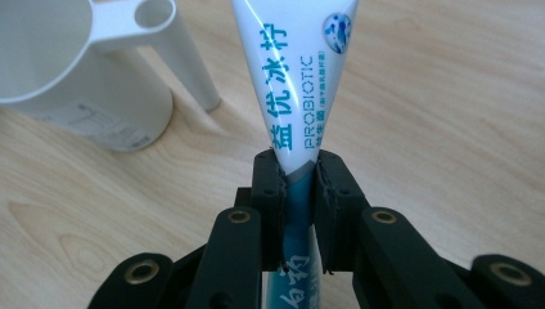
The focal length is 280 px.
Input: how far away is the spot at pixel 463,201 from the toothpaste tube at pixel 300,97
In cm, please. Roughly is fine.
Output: 17
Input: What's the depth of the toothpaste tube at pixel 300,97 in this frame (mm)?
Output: 79
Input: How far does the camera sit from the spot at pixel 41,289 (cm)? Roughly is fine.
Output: 20
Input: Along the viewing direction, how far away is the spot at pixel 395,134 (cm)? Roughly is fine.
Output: 20
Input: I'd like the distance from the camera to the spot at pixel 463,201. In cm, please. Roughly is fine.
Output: 19
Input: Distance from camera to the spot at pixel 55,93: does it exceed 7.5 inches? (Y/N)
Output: N.
